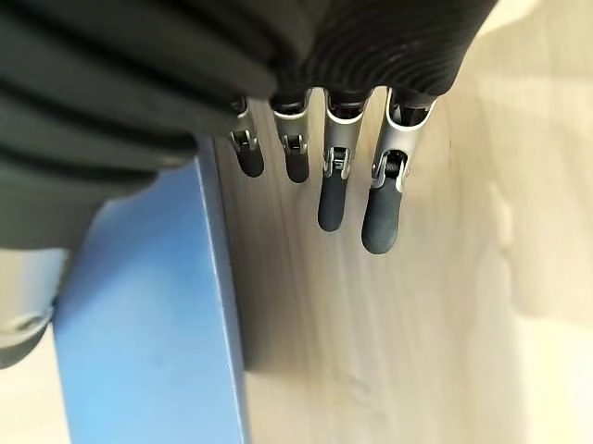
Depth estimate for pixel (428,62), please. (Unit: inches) Close to 2.6 inches.
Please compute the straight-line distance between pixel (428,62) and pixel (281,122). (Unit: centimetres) Looks like 8.2 centimetres.
